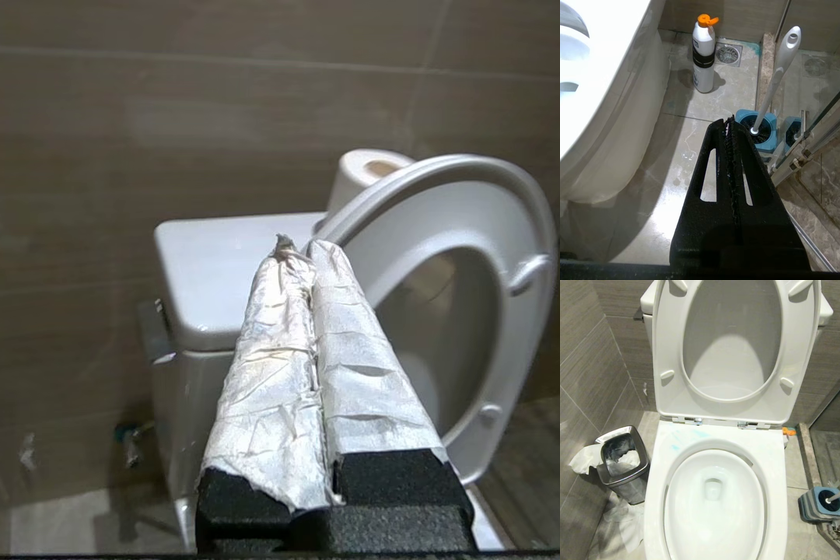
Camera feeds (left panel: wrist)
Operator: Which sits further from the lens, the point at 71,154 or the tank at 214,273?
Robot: The point at 71,154 is further away.
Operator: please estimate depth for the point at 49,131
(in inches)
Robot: Around 21.3 inches.
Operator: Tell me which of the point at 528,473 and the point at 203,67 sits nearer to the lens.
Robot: The closer one is the point at 203,67.
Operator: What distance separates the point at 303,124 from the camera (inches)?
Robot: Around 25.4 inches.
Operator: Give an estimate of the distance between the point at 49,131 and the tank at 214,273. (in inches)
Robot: About 9.9 inches apart.
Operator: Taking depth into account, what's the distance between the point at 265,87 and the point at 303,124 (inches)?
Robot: It's about 2.9 inches.
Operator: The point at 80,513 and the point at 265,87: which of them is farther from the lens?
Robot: The point at 80,513 is the more distant one.
